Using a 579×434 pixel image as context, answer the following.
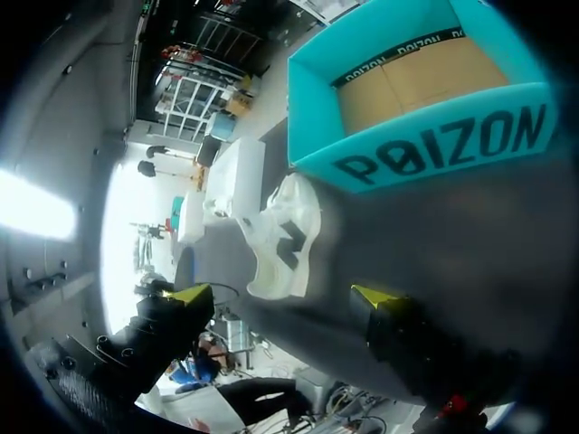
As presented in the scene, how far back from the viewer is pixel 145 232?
1468 mm

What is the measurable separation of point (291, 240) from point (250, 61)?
16.452 ft

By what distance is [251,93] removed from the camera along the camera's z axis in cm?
278.1

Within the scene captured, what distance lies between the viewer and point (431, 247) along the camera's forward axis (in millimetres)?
215

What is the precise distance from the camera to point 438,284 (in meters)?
0.195

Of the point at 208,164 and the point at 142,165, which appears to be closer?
the point at 208,164

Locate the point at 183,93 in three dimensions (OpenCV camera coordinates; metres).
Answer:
(-2.224, -2.790, 3.132)

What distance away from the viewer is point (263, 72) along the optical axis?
2782 mm

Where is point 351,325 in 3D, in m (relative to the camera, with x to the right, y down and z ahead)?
(0.127, 0.198, 0.302)

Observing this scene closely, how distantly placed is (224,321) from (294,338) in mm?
1823

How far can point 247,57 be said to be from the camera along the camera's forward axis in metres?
3.240

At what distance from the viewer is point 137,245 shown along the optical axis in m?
1.380

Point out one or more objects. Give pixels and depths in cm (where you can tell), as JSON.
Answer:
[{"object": "shoebox", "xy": [433, 148], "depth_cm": 15.2}, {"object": "shoe", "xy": [281, 238], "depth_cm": 37.8}, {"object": "counter", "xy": [469, 235]}]

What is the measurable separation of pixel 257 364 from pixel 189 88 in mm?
5136

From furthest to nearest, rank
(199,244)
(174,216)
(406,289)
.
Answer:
1. (174,216)
2. (199,244)
3. (406,289)

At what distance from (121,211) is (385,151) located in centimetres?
515.6

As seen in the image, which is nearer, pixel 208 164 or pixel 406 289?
pixel 406 289

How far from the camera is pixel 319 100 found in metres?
0.324
